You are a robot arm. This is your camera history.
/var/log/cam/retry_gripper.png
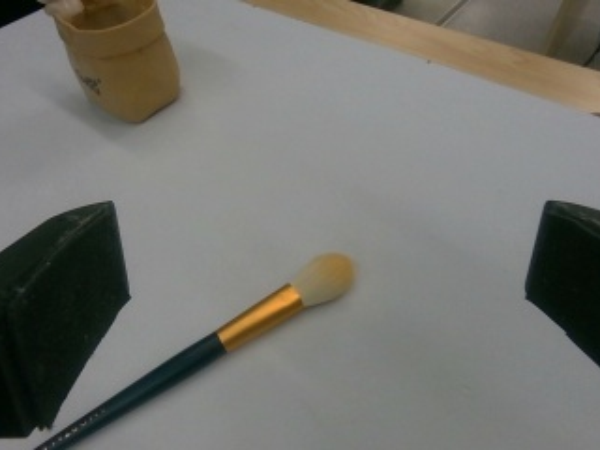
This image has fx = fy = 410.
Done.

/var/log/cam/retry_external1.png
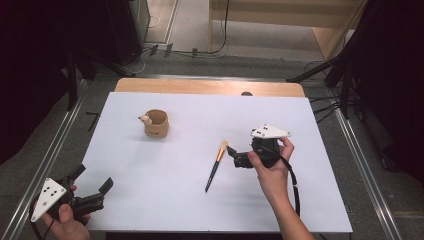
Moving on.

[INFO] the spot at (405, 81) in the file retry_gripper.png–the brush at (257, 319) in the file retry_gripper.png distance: 9.5 inches
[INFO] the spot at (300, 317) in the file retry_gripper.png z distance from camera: 8.6 inches
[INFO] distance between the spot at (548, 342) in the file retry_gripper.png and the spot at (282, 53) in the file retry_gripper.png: 12.3 inches
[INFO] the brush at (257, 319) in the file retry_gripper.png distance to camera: 8.3 inches
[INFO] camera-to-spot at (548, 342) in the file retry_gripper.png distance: 8.0 inches
